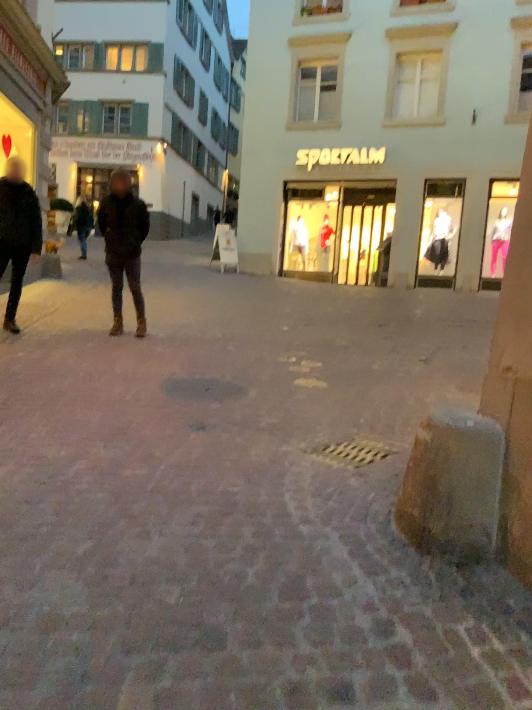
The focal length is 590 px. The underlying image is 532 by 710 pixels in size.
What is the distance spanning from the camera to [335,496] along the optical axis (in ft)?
9.18

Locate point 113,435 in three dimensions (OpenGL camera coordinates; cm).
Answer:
(-87, -51, -338)

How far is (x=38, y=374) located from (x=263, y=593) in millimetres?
3104

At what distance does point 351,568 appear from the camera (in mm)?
2170

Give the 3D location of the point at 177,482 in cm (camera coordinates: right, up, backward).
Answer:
(-42, -64, -279)

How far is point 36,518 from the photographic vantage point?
2330mm

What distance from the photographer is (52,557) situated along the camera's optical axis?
6.77 feet

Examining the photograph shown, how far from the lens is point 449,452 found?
2254mm

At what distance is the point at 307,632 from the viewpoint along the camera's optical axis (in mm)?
1807

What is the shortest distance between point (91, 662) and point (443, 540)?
52.3 inches

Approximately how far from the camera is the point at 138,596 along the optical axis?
6.22 feet

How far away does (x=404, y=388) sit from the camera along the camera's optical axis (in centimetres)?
494

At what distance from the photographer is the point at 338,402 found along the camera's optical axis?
4469mm

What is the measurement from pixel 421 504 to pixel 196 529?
893mm

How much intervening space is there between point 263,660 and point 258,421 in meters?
2.26

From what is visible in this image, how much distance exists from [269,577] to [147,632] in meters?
0.49

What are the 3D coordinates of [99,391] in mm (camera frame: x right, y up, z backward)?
(-1180, -313, -4191)

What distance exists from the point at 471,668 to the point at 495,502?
0.67 metres
